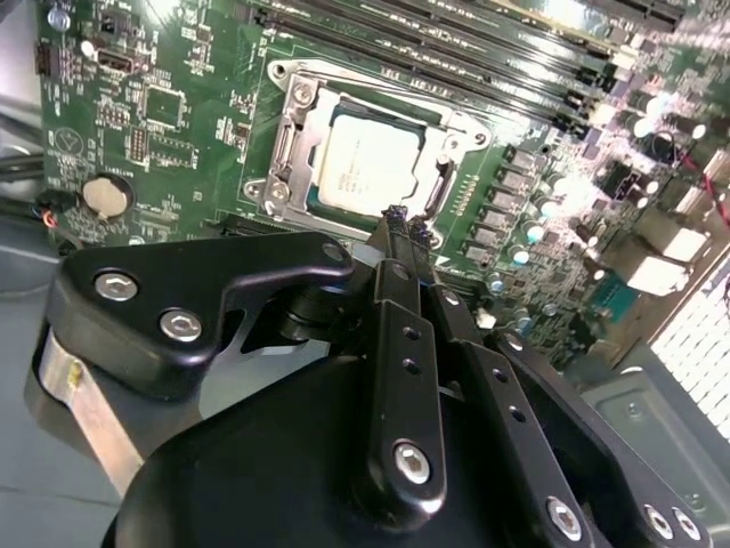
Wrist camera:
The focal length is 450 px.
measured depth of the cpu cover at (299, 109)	19.5 cm
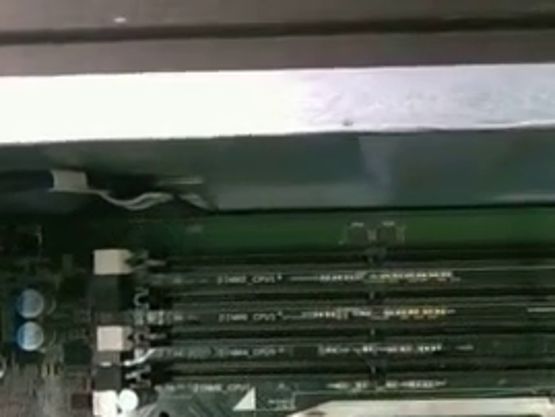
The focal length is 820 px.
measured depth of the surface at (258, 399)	22.8 cm
